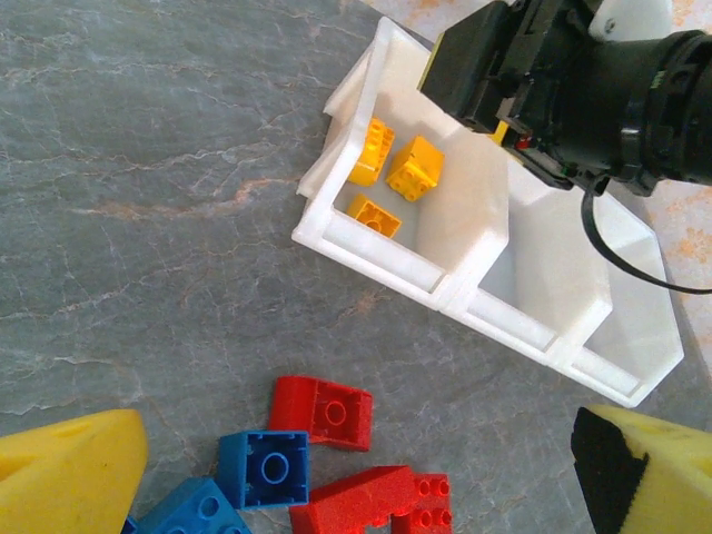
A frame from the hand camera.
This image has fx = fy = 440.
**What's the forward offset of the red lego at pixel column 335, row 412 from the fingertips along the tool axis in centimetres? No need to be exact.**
12 cm.

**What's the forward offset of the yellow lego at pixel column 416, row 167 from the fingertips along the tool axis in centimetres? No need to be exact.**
28 cm.

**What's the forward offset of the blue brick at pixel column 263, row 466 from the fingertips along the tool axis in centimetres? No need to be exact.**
7 cm.

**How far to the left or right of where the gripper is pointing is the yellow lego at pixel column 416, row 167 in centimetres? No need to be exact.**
Right 5 cm.

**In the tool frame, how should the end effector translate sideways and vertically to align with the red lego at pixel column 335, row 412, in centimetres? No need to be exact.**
Left 1 cm, down 11 cm.

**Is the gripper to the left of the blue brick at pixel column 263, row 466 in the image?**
No.

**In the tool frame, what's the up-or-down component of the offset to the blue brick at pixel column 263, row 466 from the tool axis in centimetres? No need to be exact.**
Down 9 cm.

